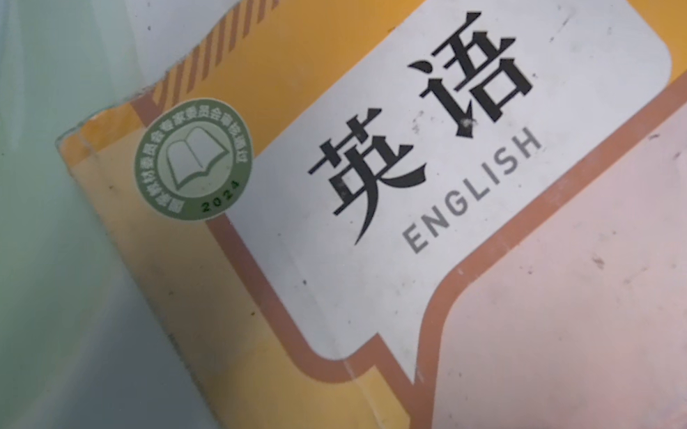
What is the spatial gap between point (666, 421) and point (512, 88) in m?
0.073

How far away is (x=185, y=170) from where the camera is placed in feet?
0.442

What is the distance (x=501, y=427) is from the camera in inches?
3.85

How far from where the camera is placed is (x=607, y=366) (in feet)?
0.293

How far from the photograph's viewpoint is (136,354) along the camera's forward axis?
13.9 cm

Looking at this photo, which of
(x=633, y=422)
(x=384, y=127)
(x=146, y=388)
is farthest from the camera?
(x=146, y=388)

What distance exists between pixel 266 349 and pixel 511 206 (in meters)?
0.067

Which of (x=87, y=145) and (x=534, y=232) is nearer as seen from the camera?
(x=534, y=232)

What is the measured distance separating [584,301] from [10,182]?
0.534 feet

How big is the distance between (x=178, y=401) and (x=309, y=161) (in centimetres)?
6.6

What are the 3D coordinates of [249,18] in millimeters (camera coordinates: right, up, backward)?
(-23, 49, -131)

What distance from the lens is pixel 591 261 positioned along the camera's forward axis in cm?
9.1

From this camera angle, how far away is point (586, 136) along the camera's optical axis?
9.2cm

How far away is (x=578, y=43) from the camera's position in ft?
0.307

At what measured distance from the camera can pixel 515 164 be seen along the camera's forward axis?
0.322 feet

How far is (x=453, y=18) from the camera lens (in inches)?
4.19

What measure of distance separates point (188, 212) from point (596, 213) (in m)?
0.101

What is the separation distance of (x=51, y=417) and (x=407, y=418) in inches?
3.94

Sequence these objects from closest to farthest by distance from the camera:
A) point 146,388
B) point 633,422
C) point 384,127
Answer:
point 633,422 < point 384,127 < point 146,388

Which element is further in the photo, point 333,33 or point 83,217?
point 83,217

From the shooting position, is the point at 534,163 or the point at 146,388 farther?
the point at 146,388

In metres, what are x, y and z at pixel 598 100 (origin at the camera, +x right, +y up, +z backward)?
(0.055, 0.023, -0.091)

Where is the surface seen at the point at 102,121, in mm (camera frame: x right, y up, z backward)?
(-64, 25, -148)
